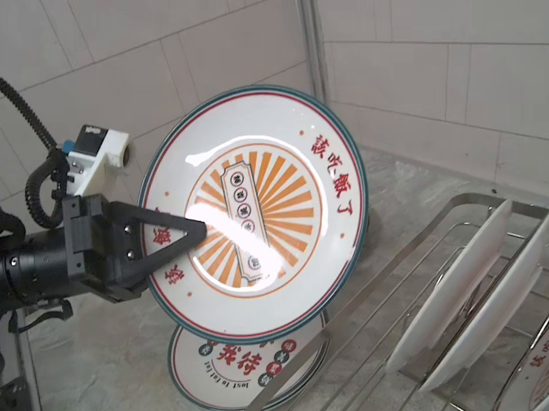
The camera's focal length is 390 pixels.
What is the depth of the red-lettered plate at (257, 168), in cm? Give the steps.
Real span ≈ 20.0 cm
Opposite edges: (239, 89), (273, 339)
Span in the image = √((273 - 239)² + (339 - 89)²) = 252 px
Depth = focal length × real span / span in the image = 390 × 20.0 / 252 = 31.0 cm
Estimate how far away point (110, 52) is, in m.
0.665
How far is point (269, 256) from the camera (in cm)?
32.7
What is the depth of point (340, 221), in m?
0.304
